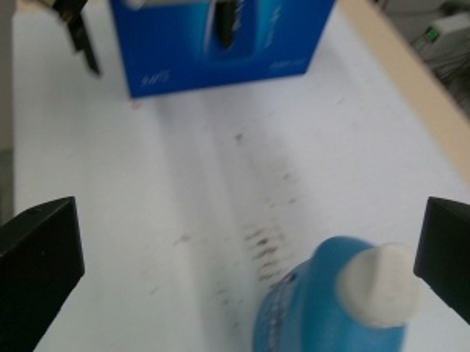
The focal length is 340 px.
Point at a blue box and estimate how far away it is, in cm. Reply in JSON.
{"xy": [201, 55], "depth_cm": 40.4}
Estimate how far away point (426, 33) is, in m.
1.368
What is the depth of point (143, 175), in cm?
38.6
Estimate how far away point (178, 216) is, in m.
0.364
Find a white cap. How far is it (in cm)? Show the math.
Position in the image: (378, 282)
Opposite edges: (370, 251), (387, 327)
Size in the image = √((387 − 370)² + (327 − 251)²) = 78 px
Physical size ≈ 3.4 cm
Depth = focal length × physical size ÷ size in the image = 340 × 3.4 ÷ 78 = 14.8 cm
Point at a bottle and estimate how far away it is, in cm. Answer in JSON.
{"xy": [335, 310], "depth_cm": 16.2}
